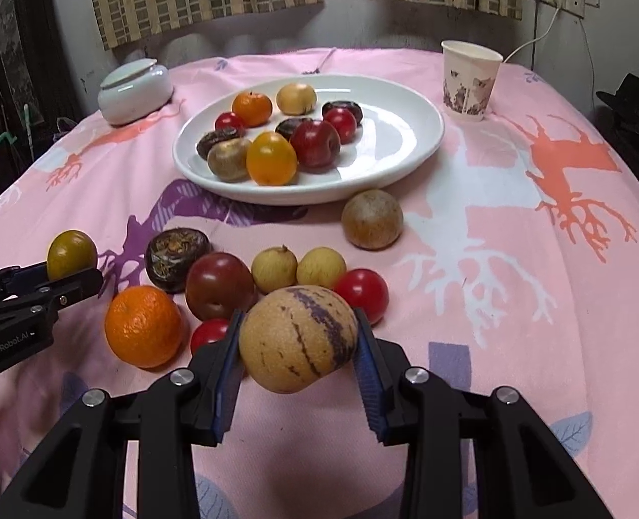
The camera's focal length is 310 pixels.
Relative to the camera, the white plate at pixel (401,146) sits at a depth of 26.4 centimetres.
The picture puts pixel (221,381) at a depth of 7.7 centimetres.
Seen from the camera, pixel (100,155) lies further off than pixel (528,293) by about 17.6 centimetres.
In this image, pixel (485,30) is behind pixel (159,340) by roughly 55.6 centimetres.
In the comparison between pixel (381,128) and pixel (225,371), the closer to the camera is pixel (225,371).
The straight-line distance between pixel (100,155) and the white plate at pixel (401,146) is 38.9 centimetres.
